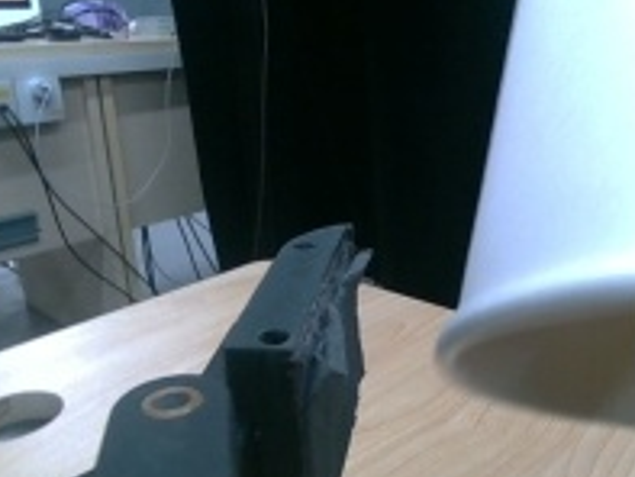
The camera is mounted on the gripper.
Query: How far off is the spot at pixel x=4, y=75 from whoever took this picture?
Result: Around 1449 millimetres
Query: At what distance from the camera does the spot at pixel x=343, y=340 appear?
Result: Around 93 millimetres
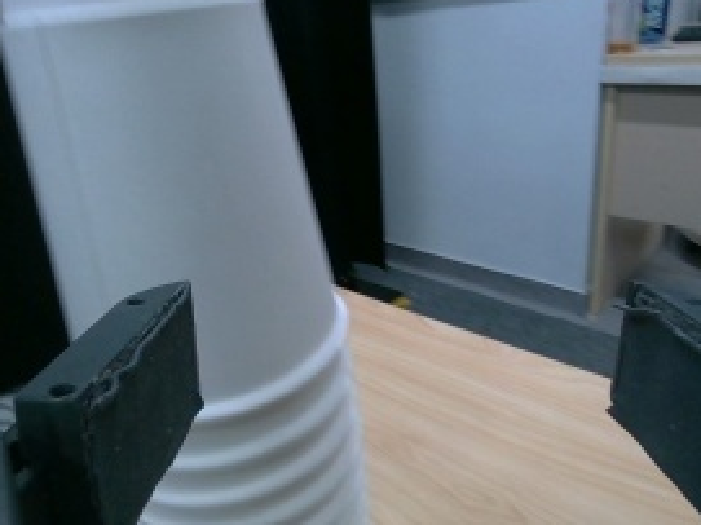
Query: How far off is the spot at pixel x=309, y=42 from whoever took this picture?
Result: Around 1618 millimetres
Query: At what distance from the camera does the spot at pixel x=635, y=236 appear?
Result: Around 1754 millimetres
